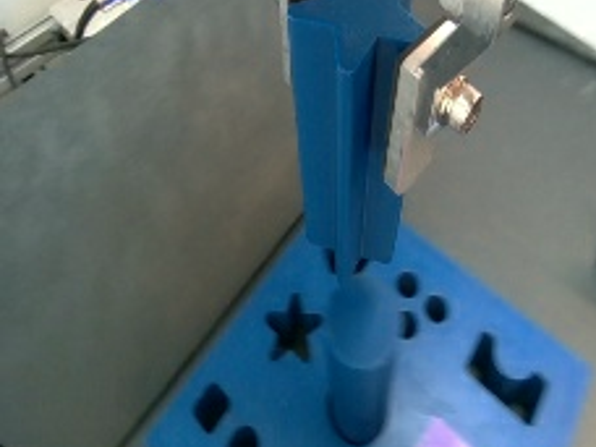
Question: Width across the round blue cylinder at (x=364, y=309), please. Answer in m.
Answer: 0.031

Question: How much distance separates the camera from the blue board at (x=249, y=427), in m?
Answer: 0.286

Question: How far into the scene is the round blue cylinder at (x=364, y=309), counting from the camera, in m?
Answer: 0.214

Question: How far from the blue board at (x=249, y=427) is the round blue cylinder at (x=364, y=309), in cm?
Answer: 12.9

